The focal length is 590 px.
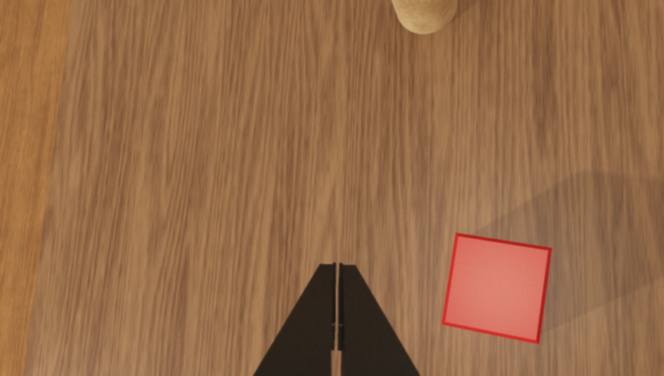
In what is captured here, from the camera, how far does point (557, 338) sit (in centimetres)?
26.0

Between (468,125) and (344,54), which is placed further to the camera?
(344,54)

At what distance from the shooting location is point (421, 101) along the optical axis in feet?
0.967

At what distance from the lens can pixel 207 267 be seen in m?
0.311

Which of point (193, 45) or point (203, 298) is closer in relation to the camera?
point (203, 298)

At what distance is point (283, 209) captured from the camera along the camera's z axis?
12.00 inches

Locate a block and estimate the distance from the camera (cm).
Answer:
(497, 287), 23.4 cm

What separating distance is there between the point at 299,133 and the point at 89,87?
0.137 metres

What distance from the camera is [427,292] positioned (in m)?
0.278

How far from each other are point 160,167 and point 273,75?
8.1cm

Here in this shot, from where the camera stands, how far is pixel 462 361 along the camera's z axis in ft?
0.882

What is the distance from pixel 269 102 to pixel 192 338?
131 millimetres

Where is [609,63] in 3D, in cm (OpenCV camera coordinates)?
(12.9, -5.8, 27.4)

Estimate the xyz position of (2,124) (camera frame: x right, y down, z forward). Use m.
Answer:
(-0.827, -0.160, 1.484)

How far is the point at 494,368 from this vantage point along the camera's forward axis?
265 mm

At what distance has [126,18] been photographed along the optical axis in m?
0.353

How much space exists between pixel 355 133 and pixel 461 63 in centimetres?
6.3

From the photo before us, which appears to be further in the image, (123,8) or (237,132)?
(123,8)
